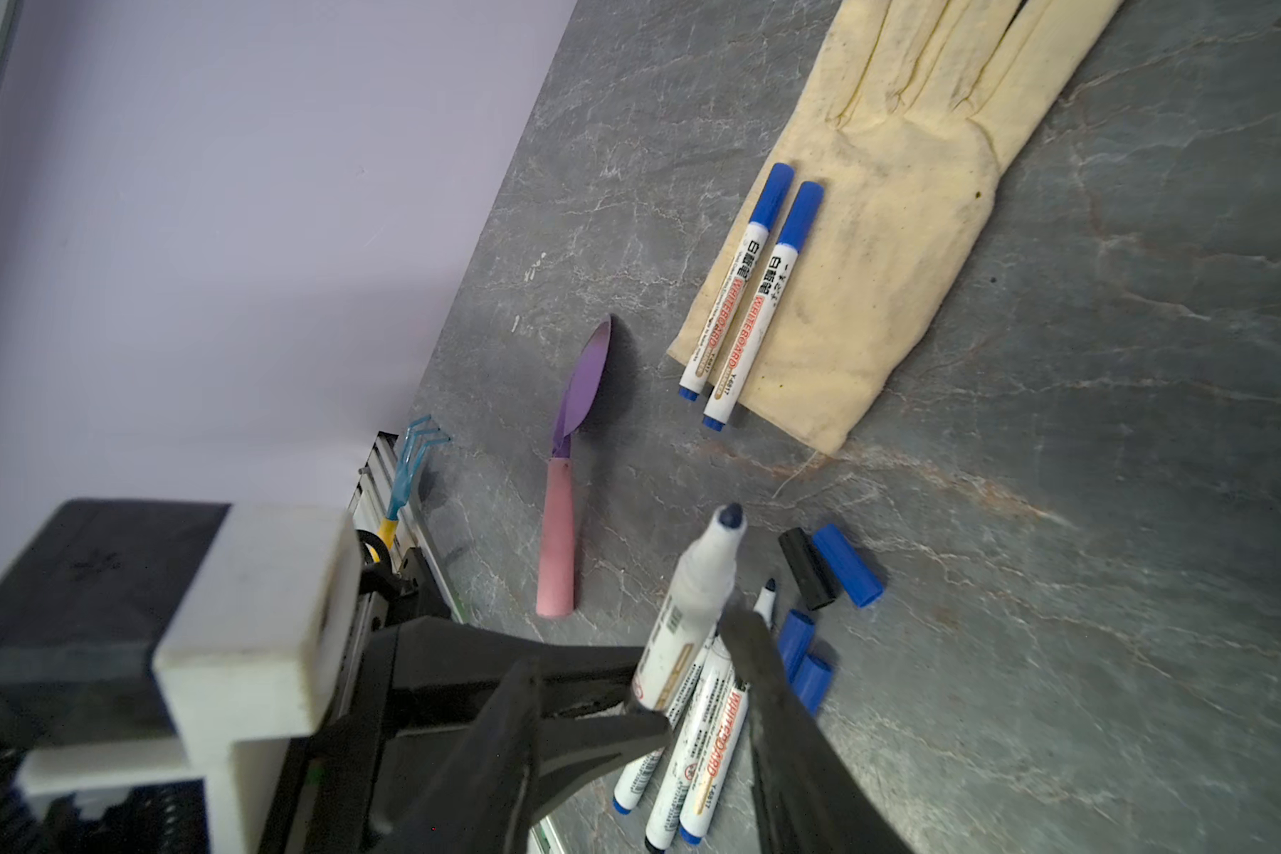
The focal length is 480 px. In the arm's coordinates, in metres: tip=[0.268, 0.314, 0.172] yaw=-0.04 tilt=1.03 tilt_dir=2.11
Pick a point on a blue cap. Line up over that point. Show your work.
Blue cap: at (855, 576)
Where the gripper would land: (637, 684)
Offset right in the image ~ -0.006 m (as if seen from straight overhead; perspective puts the point's pixel right of the landing spot)
Offset up in the image ~ 0.022 m
Image right, in the arm's axes = (cos(yaw), sin(yaw)) = (cos(-0.04), sin(-0.04)) = (0.999, -0.040)
Image up, in the arm's axes = (-sin(yaw), cos(yaw)) = (0.040, 0.999)
Move = offset right * image right + offset up * image up = -0.006 * (0.999, -0.040) + 0.022 * (0.040, 0.999) = (-0.005, 0.022) m
Goal = tip + move = (0.268, 0.314) + (-0.005, 0.022) = (0.263, 0.336) m
Length of the move = sqrt((-0.005)**2 + 0.022**2) = 0.023 m
Lined up before the move (within 0.02 m)? 0.023 >= 0.02, so no
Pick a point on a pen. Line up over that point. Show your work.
Pen: at (736, 368)
Where the gripper would land: (637, 684)
Offset right in the image ~ -0.051 m (as if seen from straight overhead; perspective puts the point's pixel right of the landing spot)
Offset up in the image ~ 0.125 m
Image right, in the arm's axes = (cos(yaw), sin(yaw)) = (cos(-0.04), sin(-0.04)) = (0.999, -0.040)
Image up, in the arm's axes = (-sin(yaw), cos(yaw)) = (0.040, 0.999)
Move = offset right * image right + offset up * image up = -0.051 * (0.999, -0.040) + 0.125 * (0.040, 0.999) = (-0.046, 0.127) m
Goal = tip + move = (0.268, 0.314) + (-0.046, 0.127) = (0.222, 0.441) m
Length of the move = sqrt((-0.046)**2 + 0.127**2) = 0.135 m
Lined up before the move (within 0.02 m)? 0.135 >= 0.02, so no
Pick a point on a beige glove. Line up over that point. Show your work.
Beige glove: at (936, 81)
Where the gripper would land: (637, 684)
Offset right in the image ~ 0.065 m
Offset up in the image ~ 0.236 m
Image right, in the arm's axes = (cos(yaw), sin(yaw)) = (cos(-0.04), sin(-0.04)) = (0.999, -0.040)
Image up, in the arm's axes = (-sin(yaw), cos(yaw)) = (0.040, 0.999)
Move = offset right * image right + offset up * image up = 0.065 * (0.999, -0.040) + 0.236 * (0.040, 0.999) = (0.074, 0.233) m
Goal = tip + move = (0.268, 0.314) + (0.074, 0.233) = (0.342, 0.547) m
Length of the move = sqrt(0.074**2 + 0.233**2) = 0.244 m
Lined up before the move (within 0.02 m)? 0.244 >= 0.02, so no
